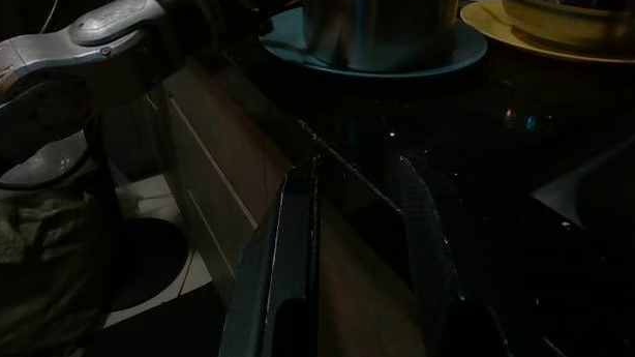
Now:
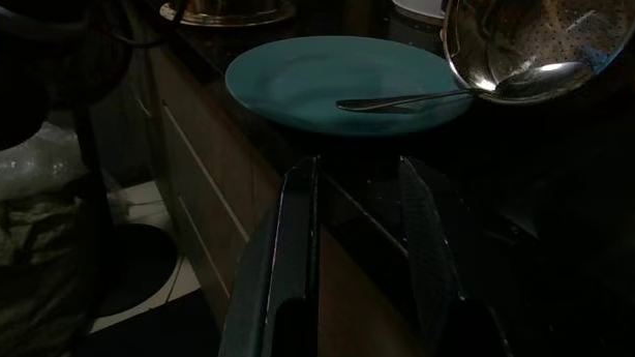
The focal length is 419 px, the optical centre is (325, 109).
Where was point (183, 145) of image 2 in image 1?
[191, 137]
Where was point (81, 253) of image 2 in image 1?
[91, 248]
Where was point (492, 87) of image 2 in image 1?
moved
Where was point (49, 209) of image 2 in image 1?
[58, 205]
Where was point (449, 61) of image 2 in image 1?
moved
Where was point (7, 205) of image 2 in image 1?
[16, 202]
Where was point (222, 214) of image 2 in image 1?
[234, 208]
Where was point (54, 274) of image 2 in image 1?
[65, 270]
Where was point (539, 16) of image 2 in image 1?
moved
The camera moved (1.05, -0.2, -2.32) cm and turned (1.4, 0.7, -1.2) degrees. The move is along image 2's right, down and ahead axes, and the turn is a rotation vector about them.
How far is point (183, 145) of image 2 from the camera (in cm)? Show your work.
Match in image 1: (191, 137)
Lens distortion: small
With the camera's turn undone = (191, 137) rotated by (-1.4, -0.7, 1.2) degrees = (184, 145)
Shift in x = 184 - 183 = 1 px, too small to triangulate
Depth ~ 79.4 cm
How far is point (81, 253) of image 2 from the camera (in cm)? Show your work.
Match in image 1: (91, 248)
Lens distortion: small
With the camera's turn undone = (91, 248) rotated by (-1.4, -0.7, 1.2) degrees = (79, 255)
Shift in x = 79 - 81 = -2 px, too small to triangulate
Depth ~ 96.1 cm
